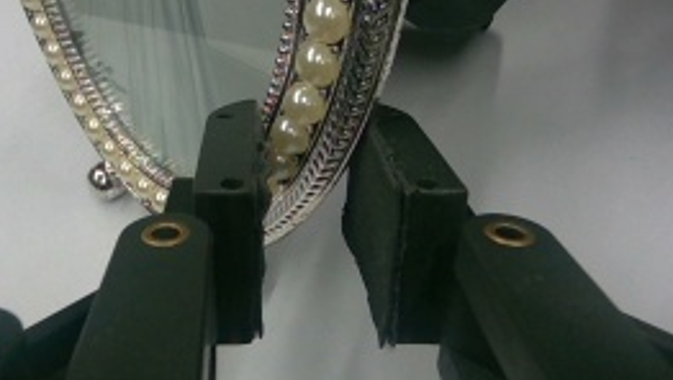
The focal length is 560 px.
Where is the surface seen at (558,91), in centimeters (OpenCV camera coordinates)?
(6.3, -2.9, 16.8)

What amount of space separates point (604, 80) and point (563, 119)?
19 millimetres

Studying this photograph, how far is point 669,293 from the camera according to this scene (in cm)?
13.2

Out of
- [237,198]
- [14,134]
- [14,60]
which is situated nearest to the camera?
[237,198]

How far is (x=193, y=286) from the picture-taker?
64mm

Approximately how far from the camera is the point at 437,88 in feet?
0.575

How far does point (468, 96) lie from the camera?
6.76 inches

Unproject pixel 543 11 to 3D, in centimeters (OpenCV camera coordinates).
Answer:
(6.6, -5.8, 18.7)

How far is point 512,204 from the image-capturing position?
0.150 m

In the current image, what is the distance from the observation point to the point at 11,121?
197mm

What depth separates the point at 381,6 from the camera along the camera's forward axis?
0.083 meters

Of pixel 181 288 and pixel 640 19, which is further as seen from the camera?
pixel 640 19

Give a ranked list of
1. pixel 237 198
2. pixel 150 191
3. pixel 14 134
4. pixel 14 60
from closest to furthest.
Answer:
1. pixel 237 198
2. pixel 150 191
3. pixel 14 134
4. pixel 14 60

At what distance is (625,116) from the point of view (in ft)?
0.525

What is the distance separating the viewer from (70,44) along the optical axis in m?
0.146

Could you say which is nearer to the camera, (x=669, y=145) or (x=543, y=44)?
(x=669, y=145)

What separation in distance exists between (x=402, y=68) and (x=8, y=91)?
153 millimetres

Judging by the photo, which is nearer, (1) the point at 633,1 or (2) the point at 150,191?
(2) the point at 150,191

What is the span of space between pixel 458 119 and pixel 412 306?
0.315ft

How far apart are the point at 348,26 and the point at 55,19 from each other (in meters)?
0.098

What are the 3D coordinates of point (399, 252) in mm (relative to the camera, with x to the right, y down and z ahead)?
(9, 9, 80)

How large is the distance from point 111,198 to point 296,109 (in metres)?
0.101

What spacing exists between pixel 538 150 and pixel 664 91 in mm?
39
